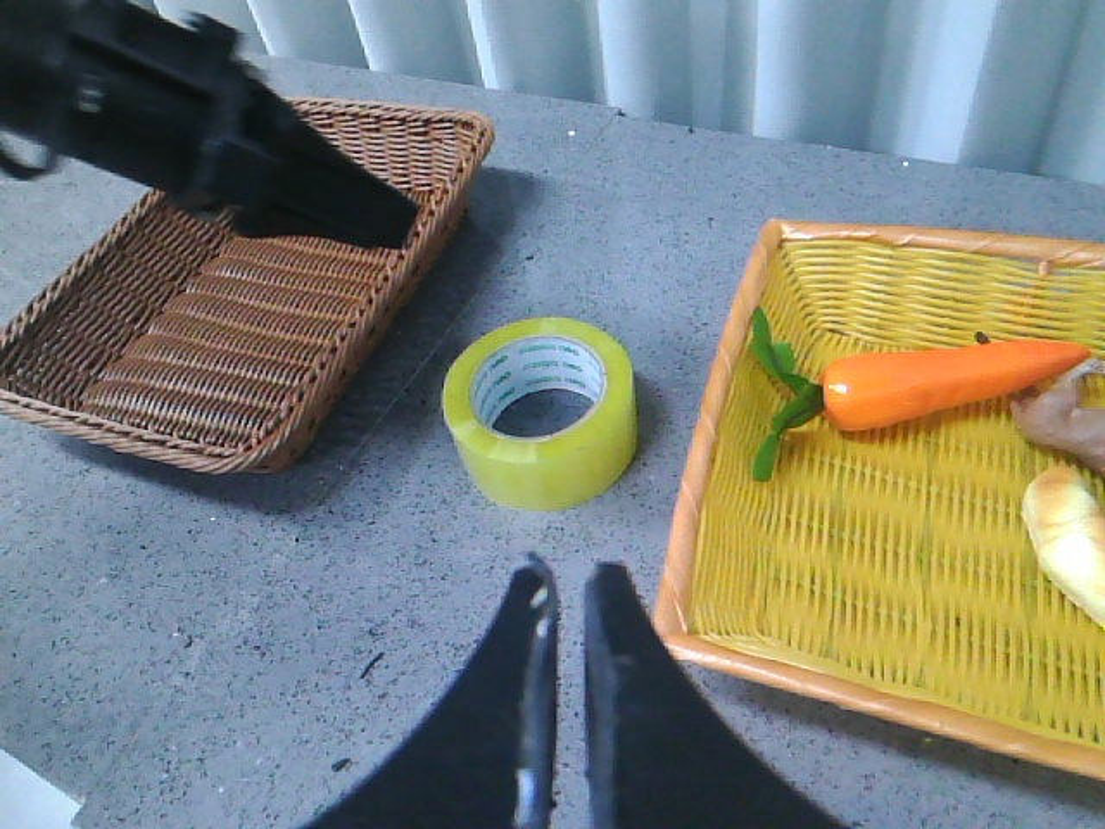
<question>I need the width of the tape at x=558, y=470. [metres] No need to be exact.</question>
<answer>0.11 metres, roughly.</answer>
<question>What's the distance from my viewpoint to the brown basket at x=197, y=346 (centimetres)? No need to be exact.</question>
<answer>Estimated at 59 centimetres.</answer>
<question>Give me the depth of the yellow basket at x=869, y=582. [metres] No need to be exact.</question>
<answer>0.42 metres.</answer>
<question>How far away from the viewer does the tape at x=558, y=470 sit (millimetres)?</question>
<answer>I'd say 457 millimetres.</answer>
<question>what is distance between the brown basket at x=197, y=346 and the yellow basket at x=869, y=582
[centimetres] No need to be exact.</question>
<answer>Just about 46 centimetres.</answer>
